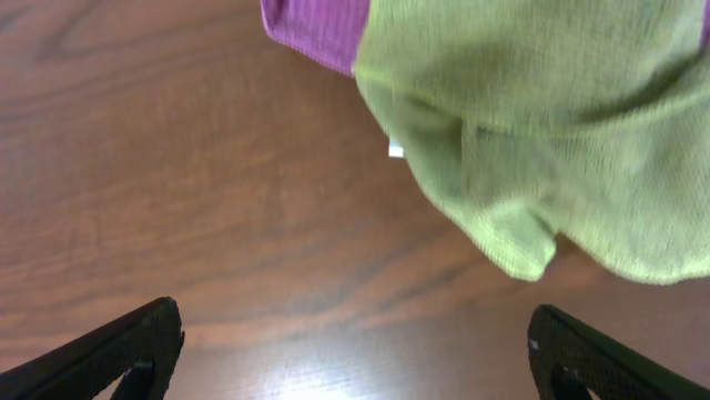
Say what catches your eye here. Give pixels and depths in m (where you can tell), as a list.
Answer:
- small white tag (395, 149)
- cloth (555, 132): 0.154 m

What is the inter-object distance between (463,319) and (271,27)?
20.8 cm

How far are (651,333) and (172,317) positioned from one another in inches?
8.90

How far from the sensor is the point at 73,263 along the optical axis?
0.850 feet

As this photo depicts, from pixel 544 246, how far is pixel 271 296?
161 mm

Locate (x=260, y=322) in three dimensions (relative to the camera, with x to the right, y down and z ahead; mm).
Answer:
(-58, 79, 228)

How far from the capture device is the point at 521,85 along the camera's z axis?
15.0 cm

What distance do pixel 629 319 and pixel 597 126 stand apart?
0.360 ft

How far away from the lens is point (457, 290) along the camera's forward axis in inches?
8.10

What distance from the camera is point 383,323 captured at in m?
0.213

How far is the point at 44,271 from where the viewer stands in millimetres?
264

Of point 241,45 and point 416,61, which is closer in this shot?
point 416,61

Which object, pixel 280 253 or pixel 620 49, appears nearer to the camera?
pixel 620 49

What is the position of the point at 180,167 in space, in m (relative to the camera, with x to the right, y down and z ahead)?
(-0.118, -0.021, 0.247)

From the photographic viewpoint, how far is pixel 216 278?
0.236 meters

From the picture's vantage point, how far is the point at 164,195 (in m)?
0.247

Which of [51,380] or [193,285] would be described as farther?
[193,285]

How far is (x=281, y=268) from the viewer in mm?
227
